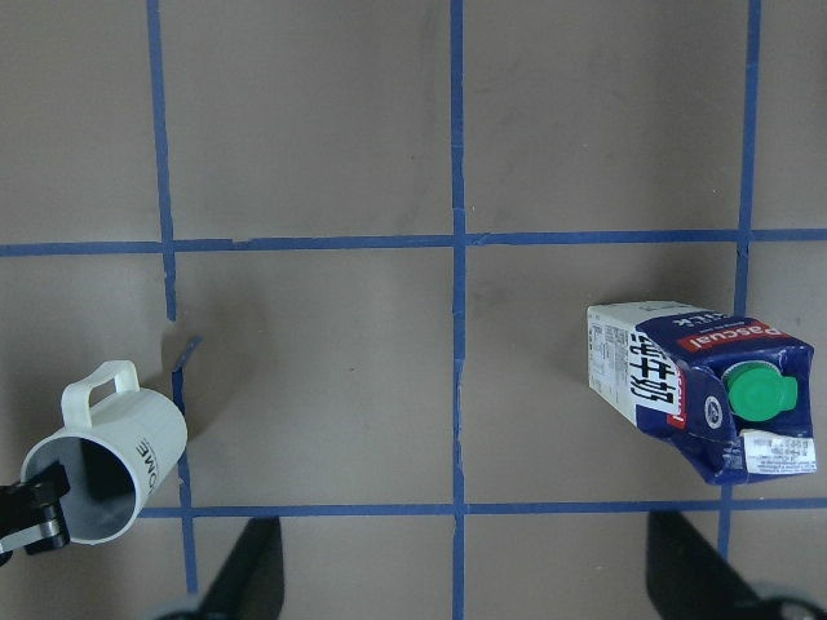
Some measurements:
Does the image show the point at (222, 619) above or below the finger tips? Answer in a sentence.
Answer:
In the image, the point at (222, 619) is below the finger tips.
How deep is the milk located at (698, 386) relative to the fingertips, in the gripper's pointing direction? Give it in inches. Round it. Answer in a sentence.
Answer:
The forward distance from the fingertips along the tool axis to the milk located at (698, 386) is 7 in.
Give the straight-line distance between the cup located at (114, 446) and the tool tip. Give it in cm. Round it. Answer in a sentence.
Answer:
Right now, the cup located at (114, 446) is 34 cm from the gripper tips.
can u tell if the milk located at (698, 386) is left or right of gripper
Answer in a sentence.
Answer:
For alignment with the milk located at (698, 386), the direction of travel is right.
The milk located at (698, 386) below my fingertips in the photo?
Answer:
No.
